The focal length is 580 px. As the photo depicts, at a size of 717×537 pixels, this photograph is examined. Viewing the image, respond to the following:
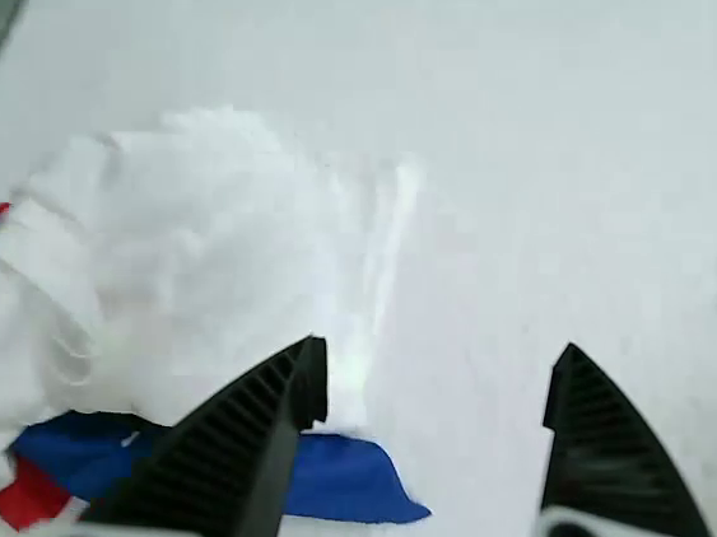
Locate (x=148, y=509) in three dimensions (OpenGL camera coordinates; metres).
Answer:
(-0.030, -0.034, -0.081)

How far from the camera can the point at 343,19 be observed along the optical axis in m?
0.400

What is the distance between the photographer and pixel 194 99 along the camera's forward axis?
39.3cm

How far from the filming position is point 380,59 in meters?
0.389

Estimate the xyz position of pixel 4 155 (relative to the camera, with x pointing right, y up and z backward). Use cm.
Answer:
(-24.6, 7.8, -39.7)

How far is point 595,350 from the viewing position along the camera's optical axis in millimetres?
330

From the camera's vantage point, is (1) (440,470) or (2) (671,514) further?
(1) (440,470)

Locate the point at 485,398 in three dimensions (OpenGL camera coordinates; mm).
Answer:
(71, -73, -326)

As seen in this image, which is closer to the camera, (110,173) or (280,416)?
(280,416)

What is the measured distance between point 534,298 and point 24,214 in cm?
26.6

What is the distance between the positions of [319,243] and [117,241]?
11.1 cm

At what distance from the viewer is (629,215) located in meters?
0.348

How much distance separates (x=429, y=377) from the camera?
1.087ft

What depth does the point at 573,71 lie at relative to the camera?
37.4 cm

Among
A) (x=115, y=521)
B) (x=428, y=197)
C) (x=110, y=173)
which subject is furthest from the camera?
(x=428, y=197)

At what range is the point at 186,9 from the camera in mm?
414

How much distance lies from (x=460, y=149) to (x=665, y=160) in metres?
0.121

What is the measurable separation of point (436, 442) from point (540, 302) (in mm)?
101

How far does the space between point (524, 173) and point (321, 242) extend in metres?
0.134

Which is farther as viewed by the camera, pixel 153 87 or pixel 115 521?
pixel 153 87

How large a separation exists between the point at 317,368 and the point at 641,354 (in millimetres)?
259

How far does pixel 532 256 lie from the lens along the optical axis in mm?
349

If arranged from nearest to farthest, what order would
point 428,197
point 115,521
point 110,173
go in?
point 115,521 < point 110,173 < point 428,197
